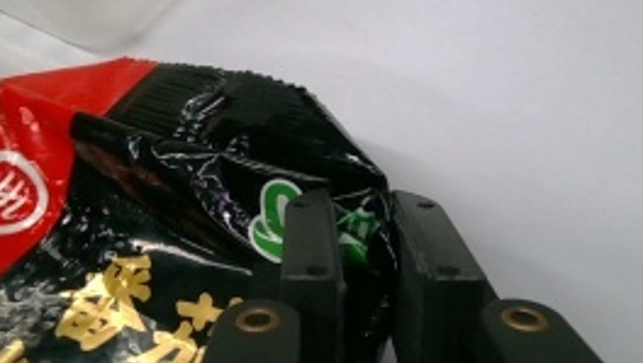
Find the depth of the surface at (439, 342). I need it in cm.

7 cm

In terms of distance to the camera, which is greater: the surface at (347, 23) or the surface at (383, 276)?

the surface at (347, 23)

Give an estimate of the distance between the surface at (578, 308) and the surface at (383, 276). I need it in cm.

6 cm

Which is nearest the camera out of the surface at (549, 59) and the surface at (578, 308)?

the surface at (578, 308)

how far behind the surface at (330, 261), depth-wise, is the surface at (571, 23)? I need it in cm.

10 cm

